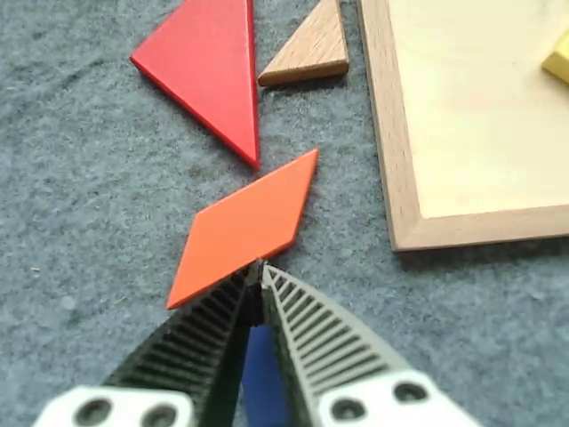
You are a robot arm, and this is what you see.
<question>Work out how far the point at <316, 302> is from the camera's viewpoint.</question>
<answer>10.3 cm</answer>
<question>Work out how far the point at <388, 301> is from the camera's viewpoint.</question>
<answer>13.7 cm</answer>
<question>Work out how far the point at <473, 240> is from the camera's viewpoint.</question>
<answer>13.1 cm</answer>
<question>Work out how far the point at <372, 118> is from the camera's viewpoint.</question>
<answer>15.1 cm</answer>
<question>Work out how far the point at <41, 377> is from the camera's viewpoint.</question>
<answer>14.2 cm</answer>
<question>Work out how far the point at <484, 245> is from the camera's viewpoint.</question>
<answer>13.8 cm</answer>
